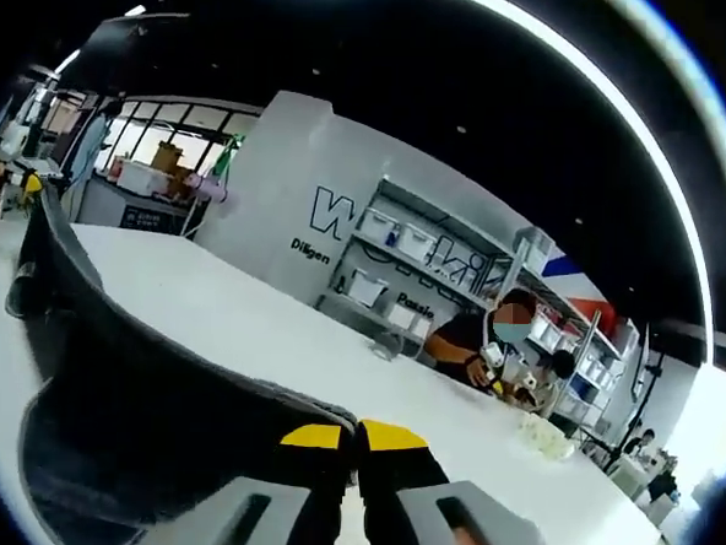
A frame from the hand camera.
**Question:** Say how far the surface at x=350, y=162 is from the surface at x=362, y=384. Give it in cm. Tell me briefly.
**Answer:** approx 291 centimeters

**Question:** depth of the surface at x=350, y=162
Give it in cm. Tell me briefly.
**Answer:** Close to 299 centimeters.

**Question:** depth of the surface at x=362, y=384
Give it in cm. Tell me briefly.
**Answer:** Estimated at 59 centimeters.

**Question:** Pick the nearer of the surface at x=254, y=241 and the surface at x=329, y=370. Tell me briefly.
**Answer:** the surface at x=329, y=370

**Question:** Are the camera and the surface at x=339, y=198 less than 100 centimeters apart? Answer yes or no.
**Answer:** No

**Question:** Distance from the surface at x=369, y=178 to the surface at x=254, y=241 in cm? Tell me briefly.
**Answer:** roughly 158 centimeters

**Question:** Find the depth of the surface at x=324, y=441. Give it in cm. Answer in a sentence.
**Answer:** I'd say 8 centimeters.

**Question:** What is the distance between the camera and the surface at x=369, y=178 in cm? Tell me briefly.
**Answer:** 304 centimeters or so.

